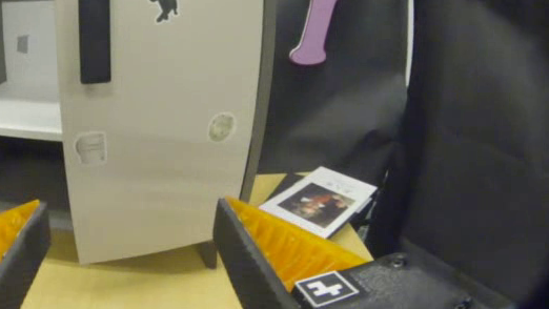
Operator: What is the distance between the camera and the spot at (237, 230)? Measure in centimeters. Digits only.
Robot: 13.4
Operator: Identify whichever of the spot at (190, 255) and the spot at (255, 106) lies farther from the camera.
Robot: spot at (190, 255)
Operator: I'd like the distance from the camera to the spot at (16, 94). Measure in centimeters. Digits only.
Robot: 50.0
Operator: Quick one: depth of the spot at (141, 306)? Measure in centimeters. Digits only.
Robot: 49.9
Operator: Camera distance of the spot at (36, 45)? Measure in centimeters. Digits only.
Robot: 52.0
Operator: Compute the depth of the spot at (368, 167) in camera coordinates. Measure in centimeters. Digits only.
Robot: 129.2
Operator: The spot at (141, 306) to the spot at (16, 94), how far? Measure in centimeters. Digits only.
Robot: 51.8
